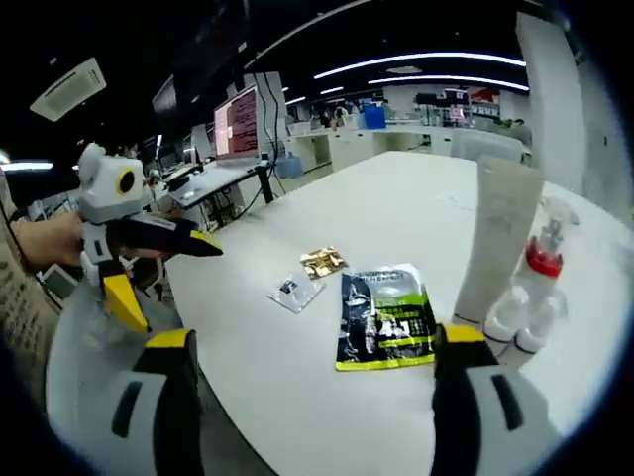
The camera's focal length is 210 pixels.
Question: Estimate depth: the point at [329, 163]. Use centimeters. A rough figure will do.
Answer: 396

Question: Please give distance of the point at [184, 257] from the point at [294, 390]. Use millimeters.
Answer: 431

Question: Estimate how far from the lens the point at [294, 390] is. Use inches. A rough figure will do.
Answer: 7

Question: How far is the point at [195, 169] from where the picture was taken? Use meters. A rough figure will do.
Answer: 1.20

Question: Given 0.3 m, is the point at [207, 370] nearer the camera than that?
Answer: yes

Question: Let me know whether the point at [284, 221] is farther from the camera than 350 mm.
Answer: yes

